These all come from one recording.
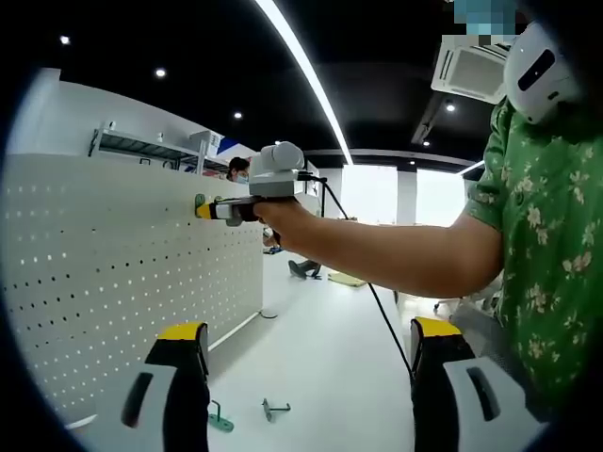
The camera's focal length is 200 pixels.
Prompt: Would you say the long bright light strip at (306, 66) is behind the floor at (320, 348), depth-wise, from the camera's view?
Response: Yes.

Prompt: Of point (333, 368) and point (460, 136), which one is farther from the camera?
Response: Point (460, 136).

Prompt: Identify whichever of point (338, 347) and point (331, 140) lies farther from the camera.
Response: Point (331, 140).

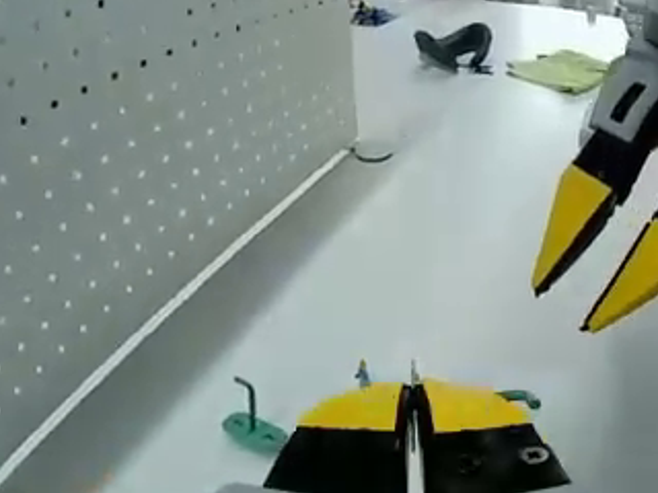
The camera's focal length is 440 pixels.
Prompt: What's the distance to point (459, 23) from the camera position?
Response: 1.21 m.

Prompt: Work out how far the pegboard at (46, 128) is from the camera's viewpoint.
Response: 0.23 m.

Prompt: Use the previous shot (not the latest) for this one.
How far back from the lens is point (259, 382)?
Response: 0.28 m.

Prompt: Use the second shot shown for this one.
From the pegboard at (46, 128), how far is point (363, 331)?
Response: 0.27 m.

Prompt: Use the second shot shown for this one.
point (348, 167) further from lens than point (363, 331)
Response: Yes.

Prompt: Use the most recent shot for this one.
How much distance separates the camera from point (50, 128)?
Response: 0.23 m.

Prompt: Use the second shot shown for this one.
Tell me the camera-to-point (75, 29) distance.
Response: 0.22 m.

